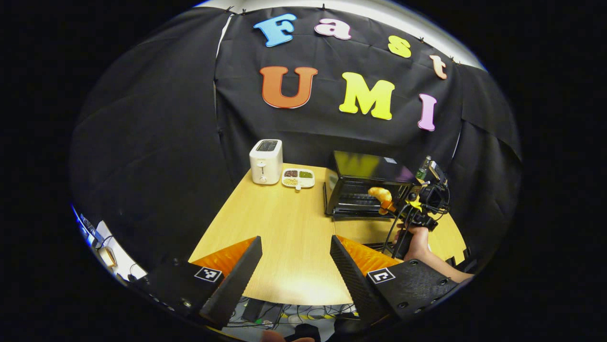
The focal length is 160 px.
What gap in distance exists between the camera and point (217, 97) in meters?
0.640

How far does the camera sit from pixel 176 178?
1.732 feet

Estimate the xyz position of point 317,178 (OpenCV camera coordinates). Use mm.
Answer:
(65, 42, 716)

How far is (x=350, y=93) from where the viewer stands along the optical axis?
71.1cm

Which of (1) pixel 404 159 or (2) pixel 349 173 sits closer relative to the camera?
(2) pixel 349 173

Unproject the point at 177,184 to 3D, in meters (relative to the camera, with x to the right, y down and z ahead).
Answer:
(-0.596, 0.068, 0.538)

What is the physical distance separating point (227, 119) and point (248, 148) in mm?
229

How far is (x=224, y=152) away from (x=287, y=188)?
19.70 inches

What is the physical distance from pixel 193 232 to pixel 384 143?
1.294 metres

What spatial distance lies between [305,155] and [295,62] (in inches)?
23.98

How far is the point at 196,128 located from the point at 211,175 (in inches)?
12.64

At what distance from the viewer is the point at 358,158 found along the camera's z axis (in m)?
0.536

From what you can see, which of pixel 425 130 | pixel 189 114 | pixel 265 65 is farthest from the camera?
pixel 425 130

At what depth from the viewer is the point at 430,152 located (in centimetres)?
79.0

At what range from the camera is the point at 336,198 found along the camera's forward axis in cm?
45.5

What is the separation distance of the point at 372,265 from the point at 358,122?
842 millimetres

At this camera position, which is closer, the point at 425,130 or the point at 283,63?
the point at 283,63

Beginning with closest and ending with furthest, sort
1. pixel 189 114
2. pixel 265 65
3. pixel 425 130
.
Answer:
1. pixel 189 114
2. pixel 265 65
3. pixel 425 130

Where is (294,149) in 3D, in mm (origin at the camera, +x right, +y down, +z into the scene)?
(-49, -138, 859)

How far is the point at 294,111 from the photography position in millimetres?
760

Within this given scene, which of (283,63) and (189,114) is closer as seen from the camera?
(189,114)

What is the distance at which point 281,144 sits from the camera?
685mm

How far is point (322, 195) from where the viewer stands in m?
0.602
